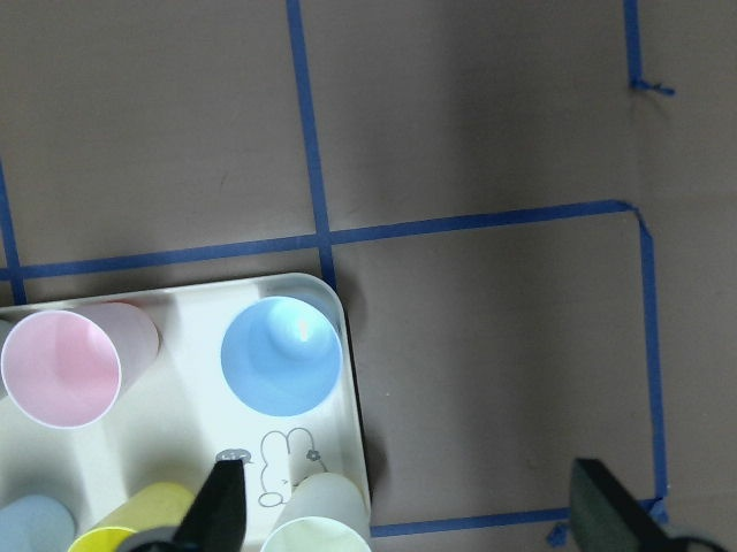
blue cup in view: True.
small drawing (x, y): <283, 477>
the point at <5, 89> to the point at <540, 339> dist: 442 millimeters.
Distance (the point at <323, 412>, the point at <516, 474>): 161 millimeters.
